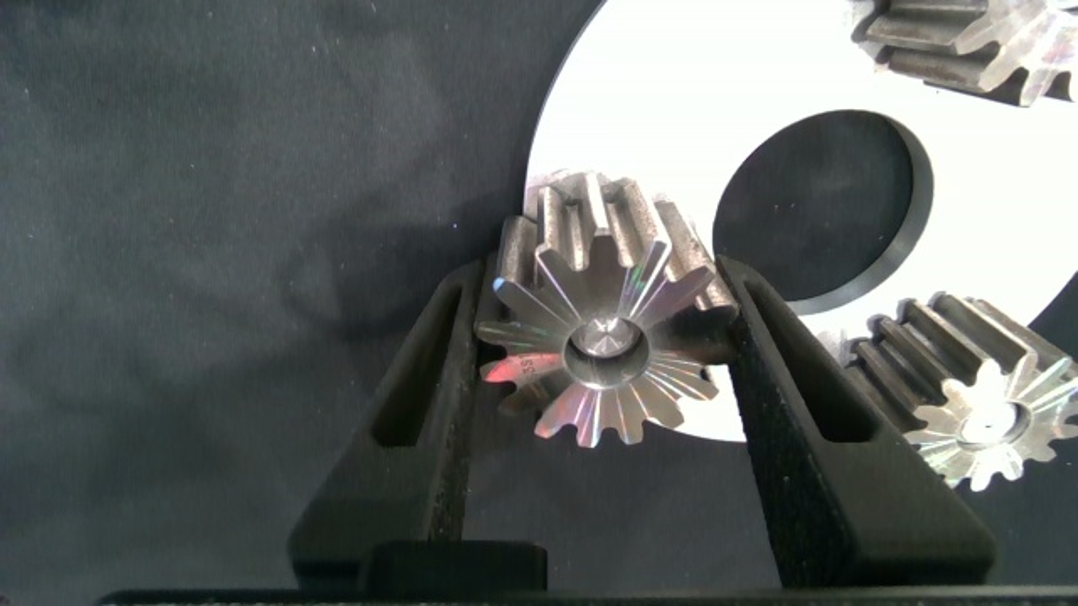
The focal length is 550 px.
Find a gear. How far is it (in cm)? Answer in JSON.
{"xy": [603, 261], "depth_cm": 9.5}
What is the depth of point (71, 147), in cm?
11.6
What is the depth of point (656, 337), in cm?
10.2
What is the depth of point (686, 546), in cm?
19.0
